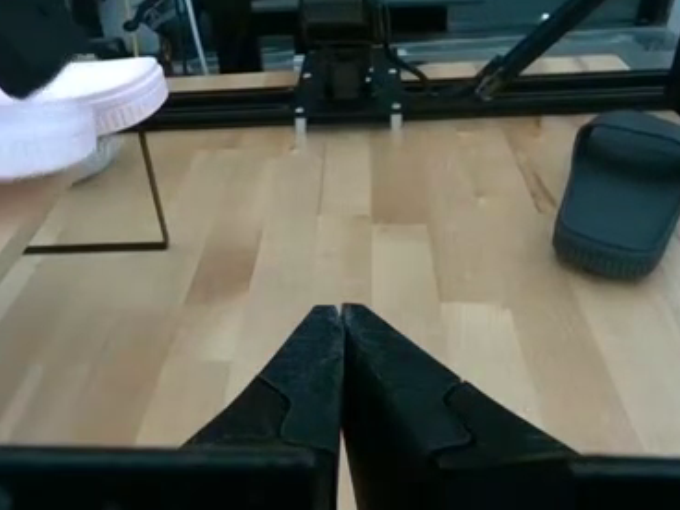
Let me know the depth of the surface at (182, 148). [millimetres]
648 millimetres

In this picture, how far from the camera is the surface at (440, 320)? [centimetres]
42 centimetres

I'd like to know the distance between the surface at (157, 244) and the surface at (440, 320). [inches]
10 inches

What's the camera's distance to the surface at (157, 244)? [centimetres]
50 centimetres

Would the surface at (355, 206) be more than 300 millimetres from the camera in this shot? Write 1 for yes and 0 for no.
1

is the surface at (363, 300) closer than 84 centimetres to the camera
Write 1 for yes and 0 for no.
1

